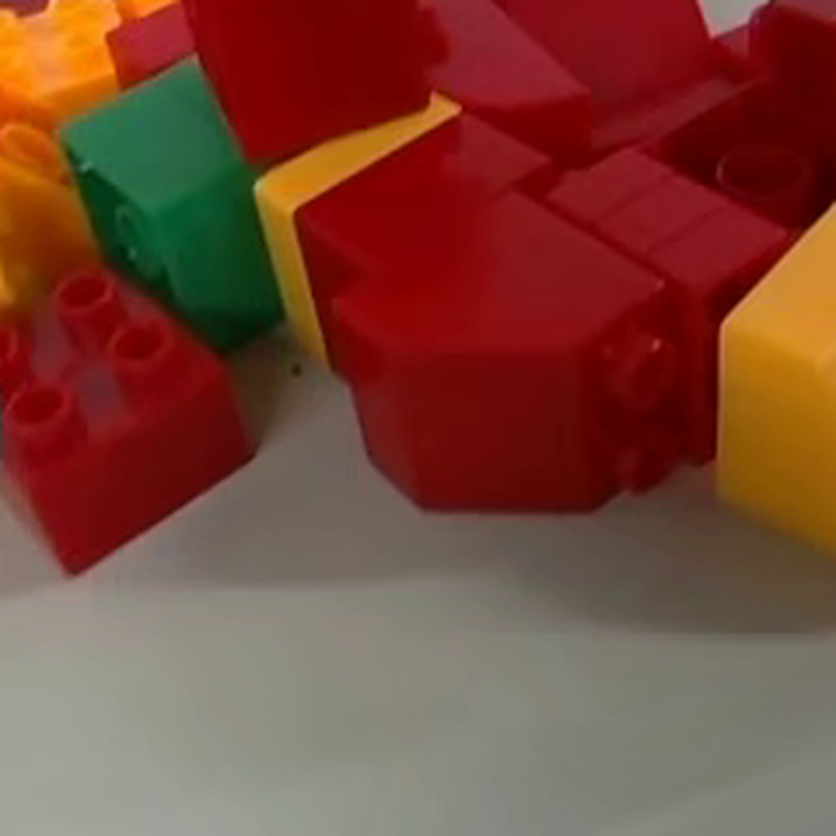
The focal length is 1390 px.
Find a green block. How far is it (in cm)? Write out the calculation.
Location: (162, 169)
Edge pixels: (120, 98), (242, 342)
Span in the image = sqrt((242 - 120)^2 + (342 - 98)^2) = 273 px
Real span ≈ 4.2 cm
Depth = focal length * real span / span in the image = 1390 * 4.2 / 273 = 21.4 cm
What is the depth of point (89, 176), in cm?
20.3
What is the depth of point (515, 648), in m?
0.16
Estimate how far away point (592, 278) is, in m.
0.16
